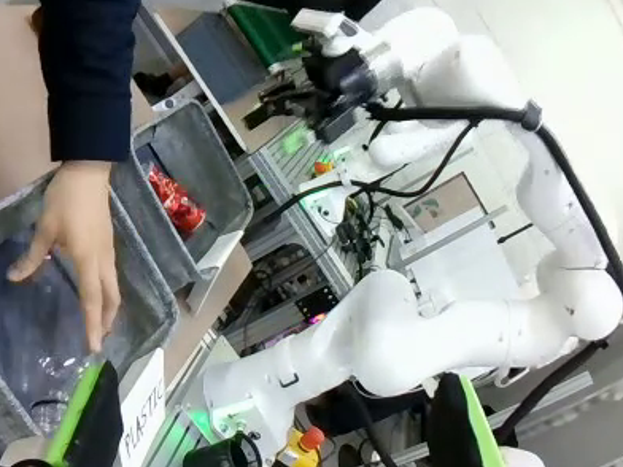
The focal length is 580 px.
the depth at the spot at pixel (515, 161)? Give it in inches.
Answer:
approximately 101.6 inches
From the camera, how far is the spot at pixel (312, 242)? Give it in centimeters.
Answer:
approximately 186.8 centimeters
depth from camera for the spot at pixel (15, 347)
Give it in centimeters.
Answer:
approximately 51.4 centimeters
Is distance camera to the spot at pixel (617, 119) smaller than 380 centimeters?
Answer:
yes
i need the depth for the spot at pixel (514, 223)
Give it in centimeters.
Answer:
approximately 269.2 centimeters
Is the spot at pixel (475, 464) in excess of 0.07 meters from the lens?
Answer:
yes
